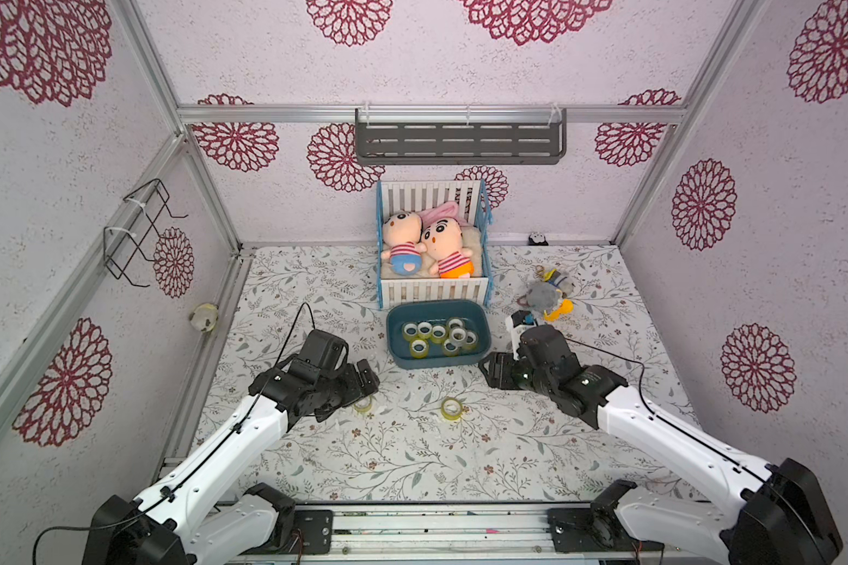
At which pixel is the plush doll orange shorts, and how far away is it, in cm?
(443, 242), 104.1 cm
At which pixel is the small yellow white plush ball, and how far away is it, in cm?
(205, 315), 104.7 cm
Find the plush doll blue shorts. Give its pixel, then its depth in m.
(403, 234), 1.082 m
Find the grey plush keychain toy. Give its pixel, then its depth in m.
(540, 295), 1.036 m
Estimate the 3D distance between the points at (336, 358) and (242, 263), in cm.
70.7
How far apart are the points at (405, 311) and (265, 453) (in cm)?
44.1
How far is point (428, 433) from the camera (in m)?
0.880
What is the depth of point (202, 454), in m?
0.472
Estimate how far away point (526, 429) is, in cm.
88.7
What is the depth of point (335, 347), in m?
0.656
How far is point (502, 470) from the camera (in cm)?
82.9
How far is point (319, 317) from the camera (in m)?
1.076
